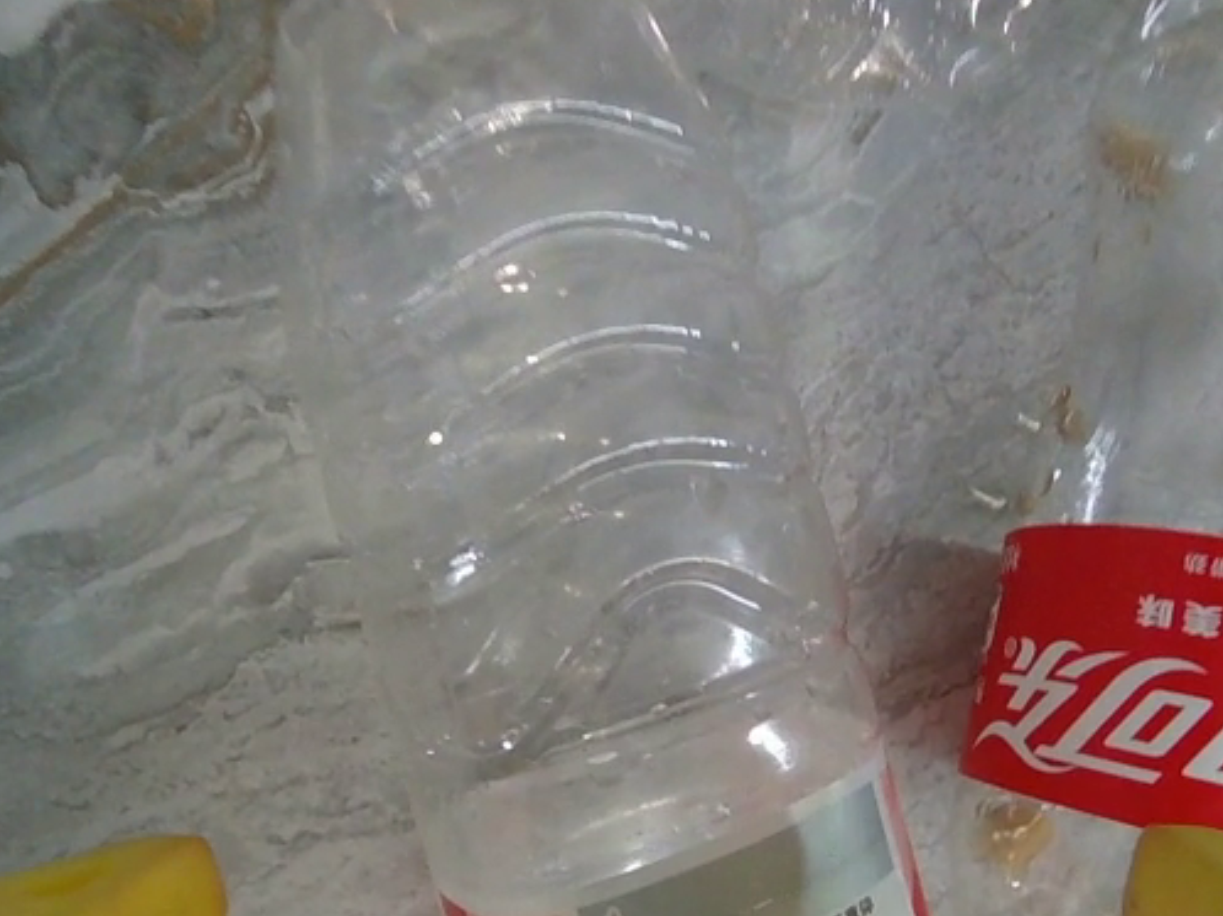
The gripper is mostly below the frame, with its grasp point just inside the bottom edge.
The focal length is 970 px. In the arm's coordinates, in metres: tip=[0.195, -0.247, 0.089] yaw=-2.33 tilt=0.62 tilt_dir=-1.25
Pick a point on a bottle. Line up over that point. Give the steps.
Bottle: at (575, 499)
Where the gripper would land: (624, 849)
Gap right in the picture ~ 0.008 m (as if seen from straight overhead; perspective puts the point's pixel left of the landing spot)
Gap up in the picture ~ 0.046 m
Picture right, in the arm's axes = (cos(yaw), sin(yaw)) = (cos(-2.33), sin(-2.33)) = (-0.688, -0.725)
Picture up, in the arm's axes = (-sin(yaw), cos(yaw)) = (0.725, -0.688)
Move = gap right * picture right + gap up * picture up = 0.008 * (-0.688, -0.725) + 0.046 * (0.725, -0.688) = (0.028, -0.037) m
New position = tip + move = (0.195, -0.247) + (0.028, -0.037) = (0.223, -0.284) m
Distance to move = sqrt(0.028**2 + (-0.037)**2) = 0.046 m
Lined up before moving (within 0.02 m)? 0.046 >= 0.02, so no
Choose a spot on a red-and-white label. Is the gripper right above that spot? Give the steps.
Red-and-white label: at (1175, 676)
Where the gripper would land: (624, 849)
Gap right in the picture ~ 0.087 m
Gap up in the picture ~ 0.017 m
Picture right, in the arm's axes = (cos(yaw), sin(yaw)) = (cos(-2.33), sin(-2.33)) = (-0.688, -0.725)
Picture up, in the arm's axes = (-sin(yaw), cos(yaw)) = (0.725, -0.688)
Move = gap right * picture right + gap up * picture up = 0.087 * (-0.688, -0.725) + 0.017 * (0.725, -0.688) = (-0.048, -0.075) m
New position = tip + move = (0.195, -0.247) + (-0.048, -0.075) = (0.147, -0.322) m
Distance to move = sqrt((-0.048)**2 + (-0.075)**2) = 0.089 m
Lined up (within 0.02 m)? 0.089 >= 0.02, so no
